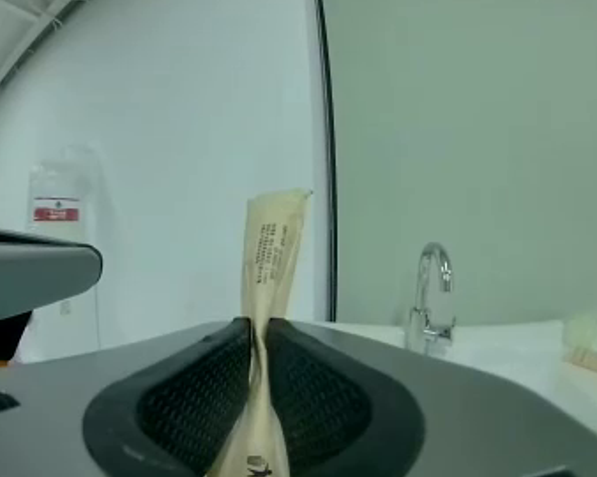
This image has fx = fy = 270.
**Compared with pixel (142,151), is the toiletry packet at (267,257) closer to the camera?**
yes

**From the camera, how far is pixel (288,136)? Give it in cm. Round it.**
about 69 centimeters

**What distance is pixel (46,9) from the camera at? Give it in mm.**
about 1009 millimeters

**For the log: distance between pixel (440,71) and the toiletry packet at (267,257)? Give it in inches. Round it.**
about 36 inches

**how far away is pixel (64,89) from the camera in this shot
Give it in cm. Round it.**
about 113 centimeters

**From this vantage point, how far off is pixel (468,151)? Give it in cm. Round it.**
about 70 centimeters

